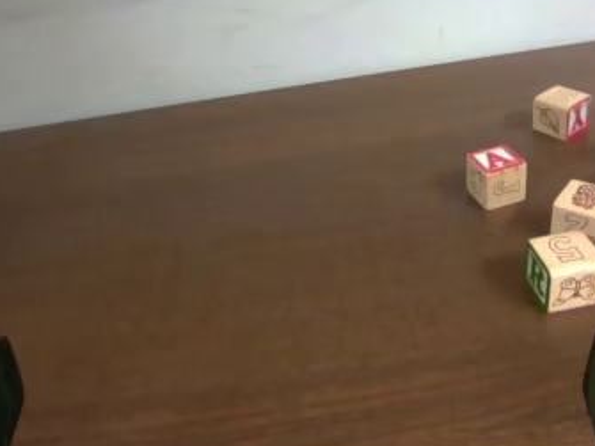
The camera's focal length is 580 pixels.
Moving straight along its axis, the tool tip reaches the level of the pale block at pixel (587, 203) after 8.8 in.
From the end effector fingertips to the lettered cube at pixel (567, 267) it is 9.6 in.
The left/right displacement of the pale block at pixel (587, 203) relative to the tool tip is 6.5 in to the right.
